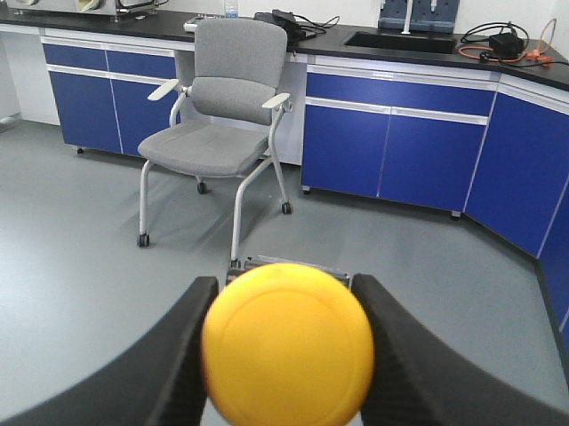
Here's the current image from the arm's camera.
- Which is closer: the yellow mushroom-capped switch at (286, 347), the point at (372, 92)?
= yellow mushroom-capped switch at (286, 347)
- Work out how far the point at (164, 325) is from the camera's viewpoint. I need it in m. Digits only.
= 0.090
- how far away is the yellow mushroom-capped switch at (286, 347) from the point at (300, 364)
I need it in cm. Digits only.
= 0.4
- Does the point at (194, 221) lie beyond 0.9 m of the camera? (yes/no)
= yes
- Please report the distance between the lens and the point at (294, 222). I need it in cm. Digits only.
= 213.2
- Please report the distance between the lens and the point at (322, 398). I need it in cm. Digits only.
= 8.9
